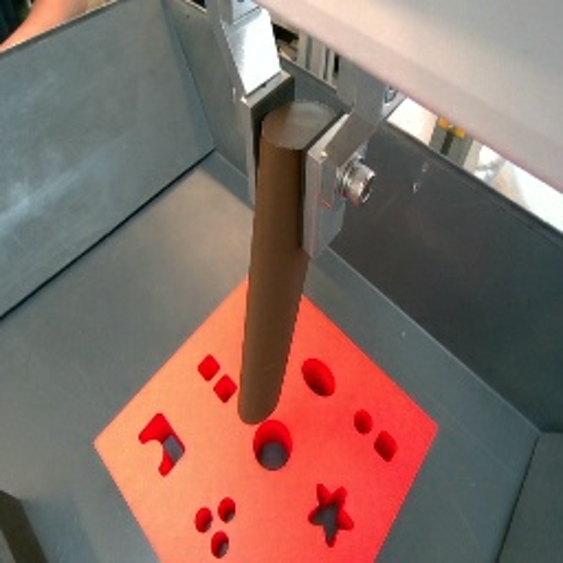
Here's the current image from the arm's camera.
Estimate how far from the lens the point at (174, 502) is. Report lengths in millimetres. Approx. 290 millimeters.
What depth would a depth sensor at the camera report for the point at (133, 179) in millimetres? Approx. 499 millimeters.
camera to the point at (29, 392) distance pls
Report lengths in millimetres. Approx. 381 millimeters.
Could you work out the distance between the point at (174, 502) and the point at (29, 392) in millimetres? Approx. 216 millimeters.
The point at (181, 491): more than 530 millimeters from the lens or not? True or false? False.
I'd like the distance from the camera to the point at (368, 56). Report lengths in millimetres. Approx. 77 millimeters.
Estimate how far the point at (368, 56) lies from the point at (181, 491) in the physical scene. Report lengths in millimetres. Approx. 296 millimeters.
